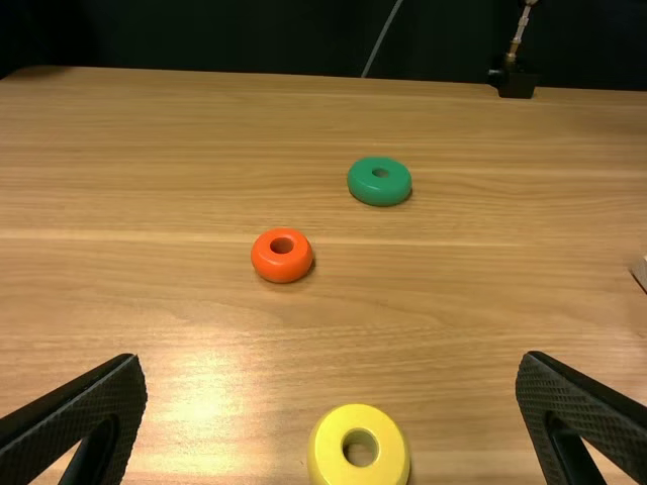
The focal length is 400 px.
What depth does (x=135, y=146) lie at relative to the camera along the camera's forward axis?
0.404m

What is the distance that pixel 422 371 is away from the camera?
23.2 centimetres

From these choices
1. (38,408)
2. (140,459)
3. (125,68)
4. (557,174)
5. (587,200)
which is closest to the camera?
(38,408)

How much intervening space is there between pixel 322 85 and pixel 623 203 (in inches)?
15.04

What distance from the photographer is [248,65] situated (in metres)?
0.579

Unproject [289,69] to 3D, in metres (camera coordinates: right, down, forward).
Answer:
(-0.055, -0.254, 0.584)

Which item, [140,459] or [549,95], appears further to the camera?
[549,95]

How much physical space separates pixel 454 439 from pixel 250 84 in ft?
1.611

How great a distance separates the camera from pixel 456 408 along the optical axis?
216 millimetres

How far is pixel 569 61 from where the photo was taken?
642 millimetres

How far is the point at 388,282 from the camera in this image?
28.4 cm

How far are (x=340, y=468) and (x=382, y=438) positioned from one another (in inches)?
0.95

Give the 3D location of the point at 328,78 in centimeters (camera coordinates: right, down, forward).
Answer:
(0.2, -23.2, 56.3)

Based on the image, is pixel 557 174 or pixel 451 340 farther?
pixel 557 174

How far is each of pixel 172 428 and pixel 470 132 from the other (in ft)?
1.391

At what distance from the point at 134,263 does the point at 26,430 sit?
0.245 m

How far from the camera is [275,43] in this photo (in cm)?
56.1

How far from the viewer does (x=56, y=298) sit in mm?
258

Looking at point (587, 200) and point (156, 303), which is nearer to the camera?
point (156, 303)

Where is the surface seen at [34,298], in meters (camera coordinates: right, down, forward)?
(-0.192, 0.038, 0.257)

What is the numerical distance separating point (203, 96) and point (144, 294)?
12.76 inches

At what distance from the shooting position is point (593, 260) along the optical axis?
1.023 feet

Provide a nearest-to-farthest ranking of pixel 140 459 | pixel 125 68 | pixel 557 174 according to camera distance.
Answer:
pixel 140 459 → pixel 557 174 → pixel 125 68
